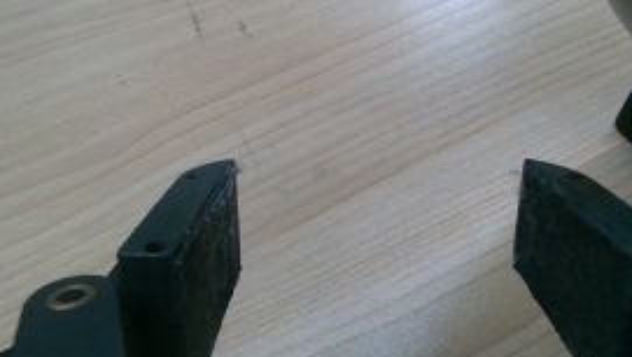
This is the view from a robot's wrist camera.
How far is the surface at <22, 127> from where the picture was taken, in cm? It's 23.4 centimeters away.
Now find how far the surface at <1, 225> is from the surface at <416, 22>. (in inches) Just about 7.7 inches.
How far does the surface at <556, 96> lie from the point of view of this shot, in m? The camera is 0.194 meters from the surface at <556, 96>.
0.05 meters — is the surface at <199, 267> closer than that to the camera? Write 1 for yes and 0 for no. 0
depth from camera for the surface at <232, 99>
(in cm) I'd estimate 22.3 centimeters.
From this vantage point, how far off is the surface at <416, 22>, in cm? About 23.3 centimeters from the camera.
